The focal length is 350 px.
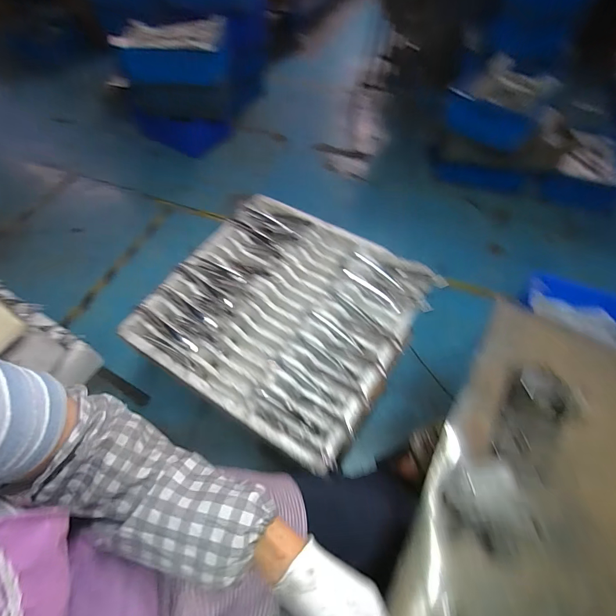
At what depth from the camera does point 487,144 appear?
1865 mm

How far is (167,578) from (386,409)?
91.7cm

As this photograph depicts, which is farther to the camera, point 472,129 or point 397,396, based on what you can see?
point 472,129

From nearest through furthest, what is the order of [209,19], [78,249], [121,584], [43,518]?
[43,518], [121,584], [78,249], [209,19]

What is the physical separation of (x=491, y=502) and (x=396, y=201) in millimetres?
2014

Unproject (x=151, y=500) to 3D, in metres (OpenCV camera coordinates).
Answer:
(-0.134, 0.166, 0.298)

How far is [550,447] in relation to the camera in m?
0.397

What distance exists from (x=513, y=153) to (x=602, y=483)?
1876 millimetres

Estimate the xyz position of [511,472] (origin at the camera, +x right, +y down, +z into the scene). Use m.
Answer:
(0.217, 0.176, 0.371)

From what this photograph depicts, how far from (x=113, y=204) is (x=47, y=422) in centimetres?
205.1

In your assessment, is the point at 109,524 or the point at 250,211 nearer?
the point at 109,524

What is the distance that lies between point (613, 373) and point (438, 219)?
1.776m

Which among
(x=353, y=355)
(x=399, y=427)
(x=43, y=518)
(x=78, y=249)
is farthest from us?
(x=78, y=249)

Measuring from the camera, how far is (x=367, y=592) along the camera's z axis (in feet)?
0.953

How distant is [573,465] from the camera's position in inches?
15.79

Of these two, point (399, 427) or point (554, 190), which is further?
point (554, 190)

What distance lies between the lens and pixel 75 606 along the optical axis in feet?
1.024

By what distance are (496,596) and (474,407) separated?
0.199m

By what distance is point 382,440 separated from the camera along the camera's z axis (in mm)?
1160

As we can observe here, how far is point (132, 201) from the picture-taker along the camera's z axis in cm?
196.9

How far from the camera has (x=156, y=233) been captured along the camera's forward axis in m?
1.832

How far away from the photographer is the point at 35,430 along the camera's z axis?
26.8 cm

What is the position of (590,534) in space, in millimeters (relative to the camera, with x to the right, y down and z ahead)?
(304, 244, 373)
